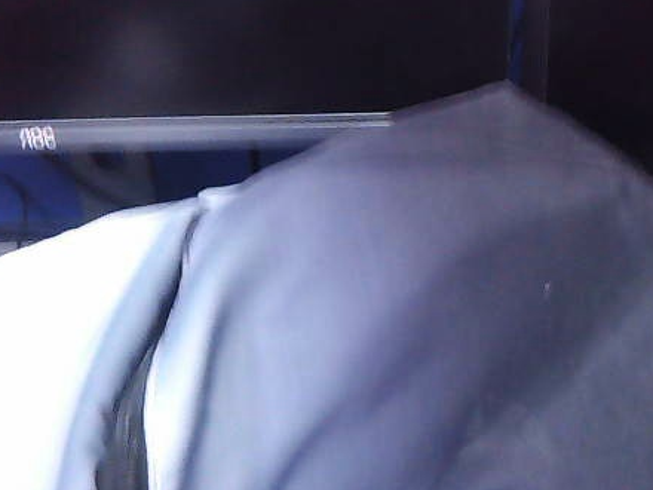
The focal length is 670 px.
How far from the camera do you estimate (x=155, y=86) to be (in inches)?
18.03

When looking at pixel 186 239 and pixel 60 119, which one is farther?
pixel 60 119

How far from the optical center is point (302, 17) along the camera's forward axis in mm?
427

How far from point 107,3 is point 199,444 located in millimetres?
323

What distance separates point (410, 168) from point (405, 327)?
85 mm

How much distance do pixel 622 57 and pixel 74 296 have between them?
0.328 meters

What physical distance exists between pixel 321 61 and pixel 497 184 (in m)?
0.215

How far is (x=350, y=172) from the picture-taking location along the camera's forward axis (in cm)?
28.4

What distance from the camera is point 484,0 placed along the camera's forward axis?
0.408m

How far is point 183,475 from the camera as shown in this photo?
20.2cm

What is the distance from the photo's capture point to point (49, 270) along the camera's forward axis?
0.345 m

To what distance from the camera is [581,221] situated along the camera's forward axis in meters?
0.235

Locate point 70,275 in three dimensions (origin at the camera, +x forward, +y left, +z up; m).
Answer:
(0.328, 0.118, -0.015)

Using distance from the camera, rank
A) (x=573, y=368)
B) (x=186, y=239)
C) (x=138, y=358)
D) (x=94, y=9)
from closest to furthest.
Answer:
(x=573, y=368) → (x=138, y=358) → (x=186, y=239) → (x=94, y=9)

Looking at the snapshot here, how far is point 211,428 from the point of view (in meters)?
0.214

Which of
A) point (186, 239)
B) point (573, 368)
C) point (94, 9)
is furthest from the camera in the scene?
point (94, 9)

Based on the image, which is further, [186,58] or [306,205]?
[186,58]

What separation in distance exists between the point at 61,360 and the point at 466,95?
28.9cm

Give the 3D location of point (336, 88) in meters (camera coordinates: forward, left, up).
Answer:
(0.444, -0.007, 0.101)

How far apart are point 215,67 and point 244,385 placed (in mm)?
278

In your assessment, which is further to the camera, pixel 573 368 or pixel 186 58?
pixel 186 58

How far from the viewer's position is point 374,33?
1.399 ft

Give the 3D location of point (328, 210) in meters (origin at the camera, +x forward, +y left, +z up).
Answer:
(0.269, -0.001, 0.014)
